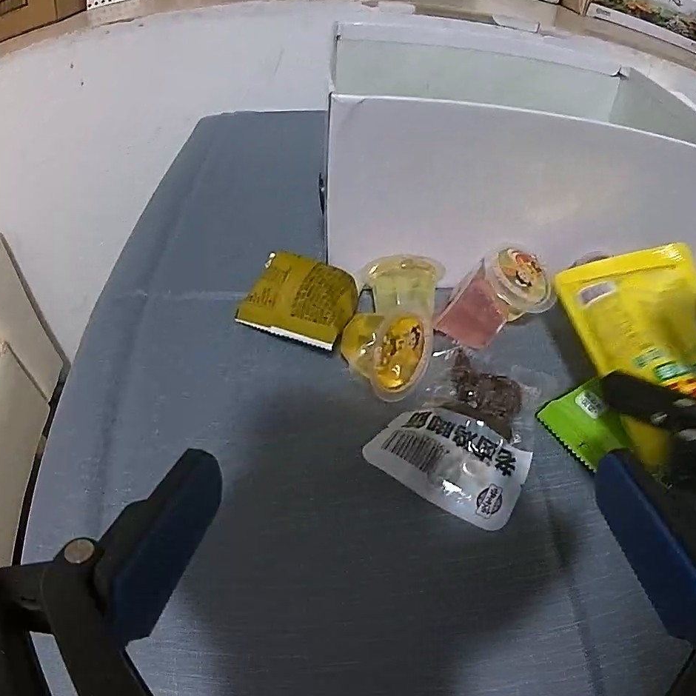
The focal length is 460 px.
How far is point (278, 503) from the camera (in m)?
0.178
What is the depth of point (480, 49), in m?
0.348
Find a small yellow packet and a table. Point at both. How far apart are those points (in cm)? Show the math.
Small yellow packet: at (300, 296), depth ≈ 22.4 cm
Table: at (161, 326), depth ≈ 23.4 cm
Difference across the image ≈ 9.0 cm
Depth difference = 23.4 - 22.4 = 1.0 cm
Total distance = sqrt(difference across the image^2 + depth difference^2) = sqrt(9.0^2 + 1.0^2) = 9.1 cm
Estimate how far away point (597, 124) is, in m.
0.204
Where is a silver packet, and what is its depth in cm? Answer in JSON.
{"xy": [457, 466], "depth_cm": 18.8}
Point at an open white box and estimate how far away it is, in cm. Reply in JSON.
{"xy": [523, 170], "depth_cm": 22.3}
